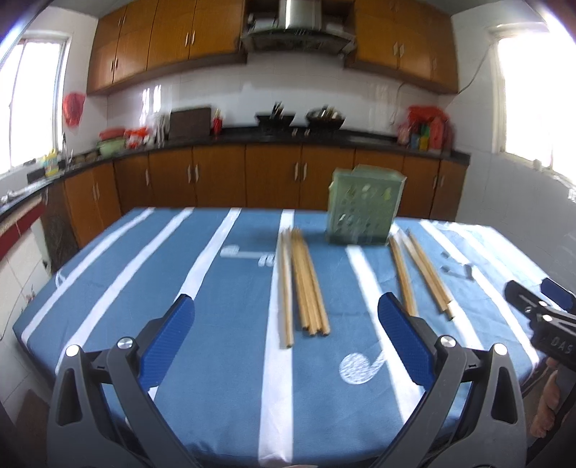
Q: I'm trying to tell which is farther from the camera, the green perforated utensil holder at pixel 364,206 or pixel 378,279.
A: green perforated utensil holder at pixel 364,206
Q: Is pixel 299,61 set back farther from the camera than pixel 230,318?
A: Yes.
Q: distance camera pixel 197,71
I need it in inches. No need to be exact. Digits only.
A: 60
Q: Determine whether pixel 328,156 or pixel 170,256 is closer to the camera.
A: pixel 170,256
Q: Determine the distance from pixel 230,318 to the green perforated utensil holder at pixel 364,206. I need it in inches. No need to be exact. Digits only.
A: 11
